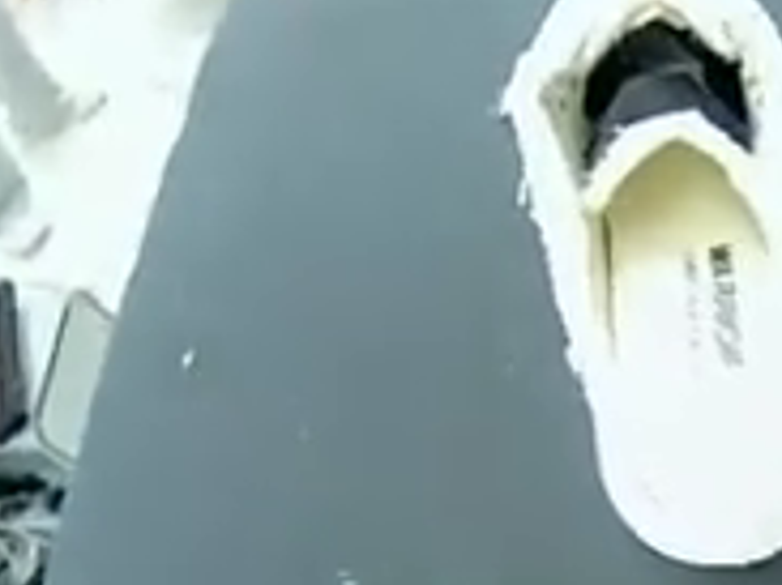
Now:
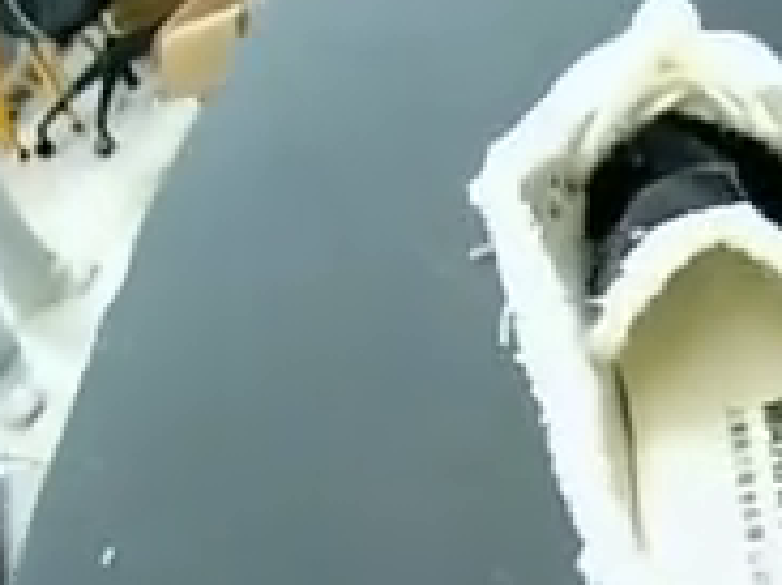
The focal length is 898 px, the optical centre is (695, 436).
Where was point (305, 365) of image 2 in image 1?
[350, 205]
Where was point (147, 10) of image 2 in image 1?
out of view
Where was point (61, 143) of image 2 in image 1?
out of view
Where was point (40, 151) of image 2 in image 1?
out of view
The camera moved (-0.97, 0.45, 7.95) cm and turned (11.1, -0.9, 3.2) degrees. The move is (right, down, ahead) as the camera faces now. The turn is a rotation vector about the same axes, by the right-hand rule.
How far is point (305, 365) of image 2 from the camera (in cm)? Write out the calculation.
Same point in image 1: (350, 205)
Lens distortion: too large to triangulate
Depth ≈ 29.5 cm
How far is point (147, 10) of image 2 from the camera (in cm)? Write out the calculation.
Same point in image 1: out of view, so can't triangulate
Depth ≈ 221.0 cm
